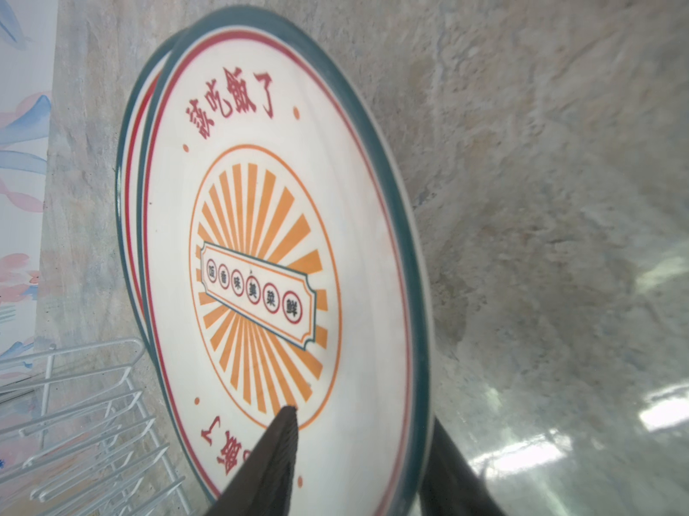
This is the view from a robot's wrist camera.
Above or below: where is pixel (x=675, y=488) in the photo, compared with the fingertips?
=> Below.
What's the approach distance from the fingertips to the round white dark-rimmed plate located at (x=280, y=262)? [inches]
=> 1.8 inches.
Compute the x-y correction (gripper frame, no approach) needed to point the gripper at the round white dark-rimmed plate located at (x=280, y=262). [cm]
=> 3.0 centimetres left and 3.1 centimetres up.
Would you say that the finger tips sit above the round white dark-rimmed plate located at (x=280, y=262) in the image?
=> No.
